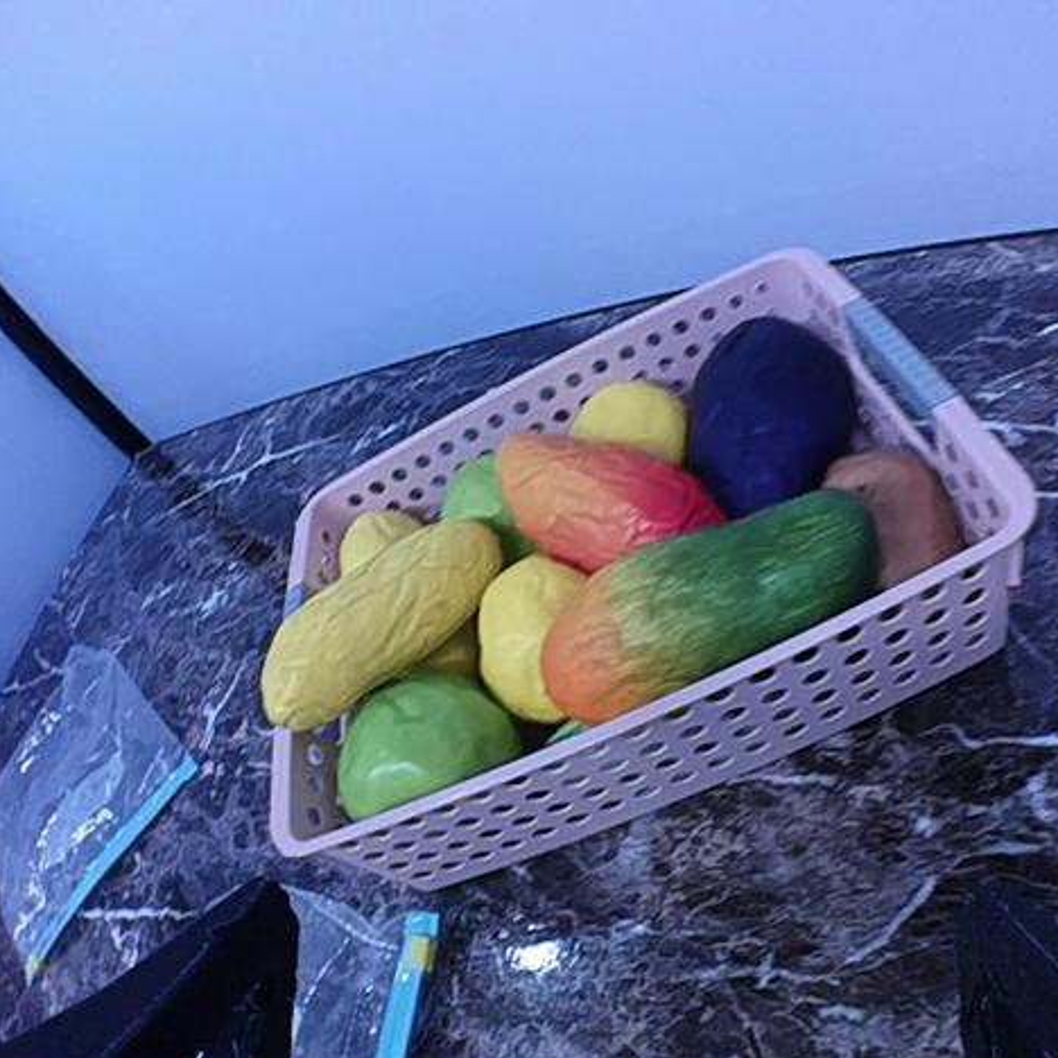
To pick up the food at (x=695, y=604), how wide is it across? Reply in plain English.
The real width of the food at (x=695, y=604) is roughly 0.042 meters.
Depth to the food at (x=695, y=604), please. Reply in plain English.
The camera sees the food at (x=695, y=604) at a depth of 0.230 meters.
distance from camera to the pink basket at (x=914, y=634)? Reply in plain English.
Measured from the camera, the pink basket at (x=914, y=634) is 0.244 meters away.
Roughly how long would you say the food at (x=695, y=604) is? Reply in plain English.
Along its longest axis, the food at (x=695, y=604) measures 0.115 meters.
